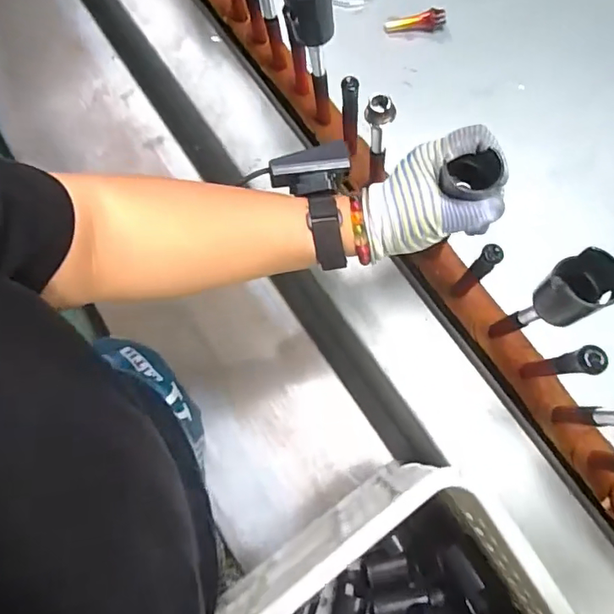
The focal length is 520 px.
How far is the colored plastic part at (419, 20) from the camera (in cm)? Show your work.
Endpoints: (385, 32), (445, 13)
Real size ≈ 9.0 cm
Size in the image = √((445 - 385)² + (32 - 13)²) = 63 px
Depth = focal length × real size / size in the image = 520 × 9.0 / 63 = 74.3 cm
